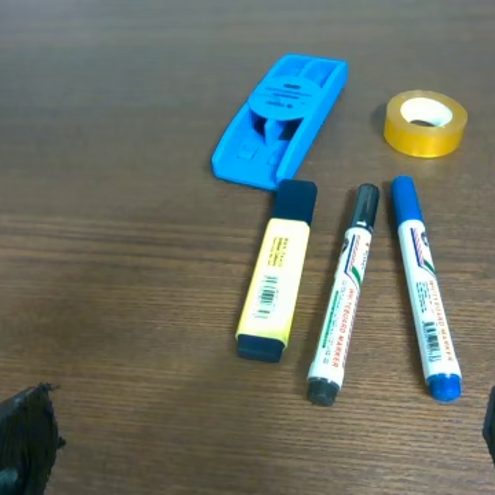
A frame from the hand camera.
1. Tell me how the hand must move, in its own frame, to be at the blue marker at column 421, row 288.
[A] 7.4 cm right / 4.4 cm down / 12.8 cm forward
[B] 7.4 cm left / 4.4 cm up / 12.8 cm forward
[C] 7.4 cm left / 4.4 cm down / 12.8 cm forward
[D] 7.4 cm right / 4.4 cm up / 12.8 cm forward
[A] 7.4 cm right / 4.4 cm down / 12.8 cm forward
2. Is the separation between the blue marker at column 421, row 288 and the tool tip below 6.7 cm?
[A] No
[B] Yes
[A] No
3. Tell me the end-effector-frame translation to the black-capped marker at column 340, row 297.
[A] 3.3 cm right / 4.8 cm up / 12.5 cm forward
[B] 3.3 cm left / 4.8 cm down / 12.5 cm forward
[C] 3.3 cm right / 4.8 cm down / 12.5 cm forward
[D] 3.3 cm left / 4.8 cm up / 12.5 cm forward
[C] 3.3 cm right / 4.8 cm down / 12.5 cm forward
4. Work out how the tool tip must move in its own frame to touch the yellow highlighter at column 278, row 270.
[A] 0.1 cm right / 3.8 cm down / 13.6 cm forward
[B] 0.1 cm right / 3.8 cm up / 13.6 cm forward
[A] 0.1 cm right / 3.8 cm down / 13.6 cm forward
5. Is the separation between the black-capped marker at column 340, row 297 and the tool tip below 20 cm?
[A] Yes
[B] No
[A] Yes
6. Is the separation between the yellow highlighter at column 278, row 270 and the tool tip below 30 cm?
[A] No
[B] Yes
[B] Yes
